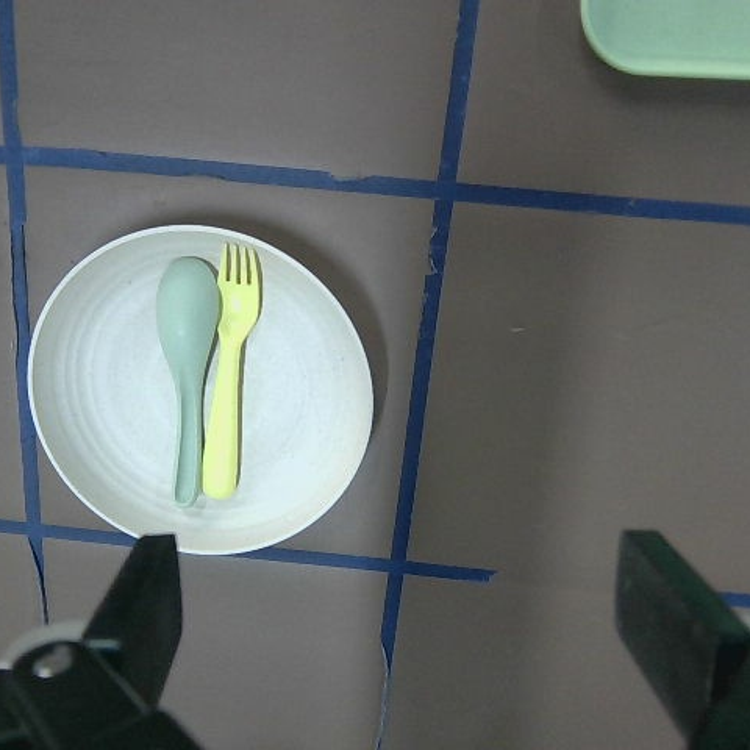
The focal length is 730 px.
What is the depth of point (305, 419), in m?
0.446
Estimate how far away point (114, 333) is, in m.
0.432
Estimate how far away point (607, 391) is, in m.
0.431
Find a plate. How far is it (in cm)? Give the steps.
Position in the image: (111, 421)
Edges: (34, 335), (368, 443)
Size in pixels = √((368 − 34)² + (443 − 335)²) = 351 px
True size ≈ 19.9 cm
Depth = focal length × true size ÷ size in pixels = 730 × 19.9 ÷ 351 = 41.4 cm
